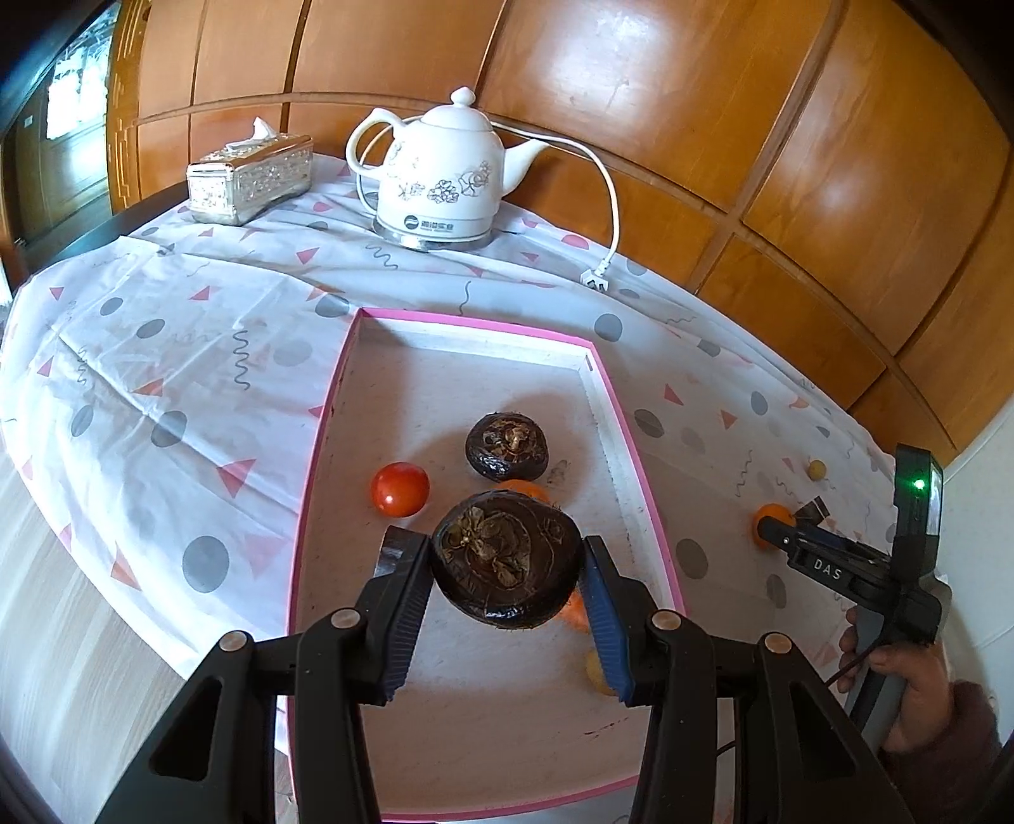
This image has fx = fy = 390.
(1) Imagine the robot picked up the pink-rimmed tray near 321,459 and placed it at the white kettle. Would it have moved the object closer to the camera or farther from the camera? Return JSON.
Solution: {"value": "farther"}
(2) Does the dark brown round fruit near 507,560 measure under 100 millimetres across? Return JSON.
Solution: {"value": true}
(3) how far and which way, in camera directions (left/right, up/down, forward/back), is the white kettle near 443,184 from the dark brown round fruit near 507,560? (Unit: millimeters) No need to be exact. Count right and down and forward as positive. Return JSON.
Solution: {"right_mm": -64, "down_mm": -304, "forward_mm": 238}
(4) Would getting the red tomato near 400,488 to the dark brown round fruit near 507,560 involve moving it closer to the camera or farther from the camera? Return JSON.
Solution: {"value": "closer"}
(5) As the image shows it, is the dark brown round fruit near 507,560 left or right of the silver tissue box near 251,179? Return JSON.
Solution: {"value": "right"}
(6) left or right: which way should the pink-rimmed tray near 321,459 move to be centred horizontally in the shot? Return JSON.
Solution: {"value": "right"}
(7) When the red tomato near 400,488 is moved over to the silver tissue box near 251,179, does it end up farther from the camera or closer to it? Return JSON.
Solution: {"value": "farther"}
